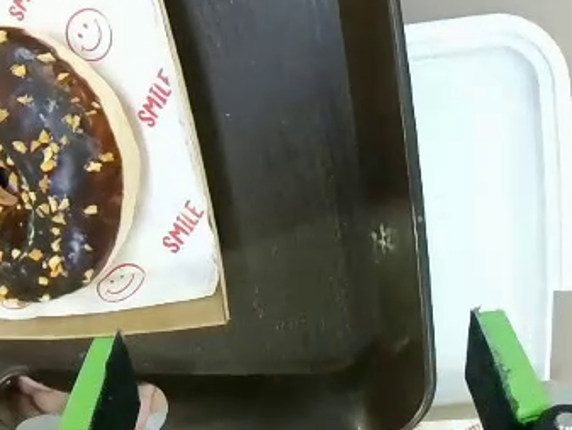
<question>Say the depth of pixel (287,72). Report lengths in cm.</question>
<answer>approximately 19.4 centimeters</answer>
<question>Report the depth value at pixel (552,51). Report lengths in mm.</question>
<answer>approximately 327 millimeters</answer>
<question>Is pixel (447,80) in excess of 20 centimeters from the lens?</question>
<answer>yep</answer>
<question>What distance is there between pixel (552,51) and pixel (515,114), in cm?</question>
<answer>approximately 4.8 centimeters</answer>
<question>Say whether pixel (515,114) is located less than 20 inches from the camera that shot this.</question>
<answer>yep</answer>
